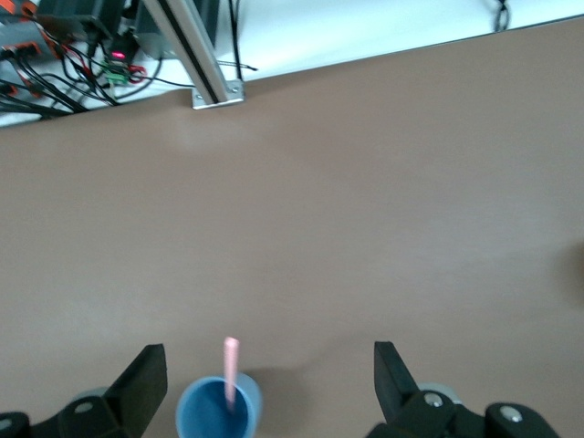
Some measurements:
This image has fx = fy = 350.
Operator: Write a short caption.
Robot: Tabletop between two black gripper fingers
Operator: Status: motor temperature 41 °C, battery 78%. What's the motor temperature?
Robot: The motor temperature is 41 °C.
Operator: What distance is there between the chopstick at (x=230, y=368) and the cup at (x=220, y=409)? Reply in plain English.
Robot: That's roughly 0.093 m.
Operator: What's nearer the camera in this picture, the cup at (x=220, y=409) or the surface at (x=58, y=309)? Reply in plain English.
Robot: The cup at (x=220, y=409) is closer.
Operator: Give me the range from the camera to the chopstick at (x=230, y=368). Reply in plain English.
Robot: Close to 0.341 m.
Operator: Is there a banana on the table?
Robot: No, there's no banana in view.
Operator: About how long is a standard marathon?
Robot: About 42.2 kilometres
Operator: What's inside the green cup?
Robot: The cup is actually blue, and a thin pink stick is standing in it.
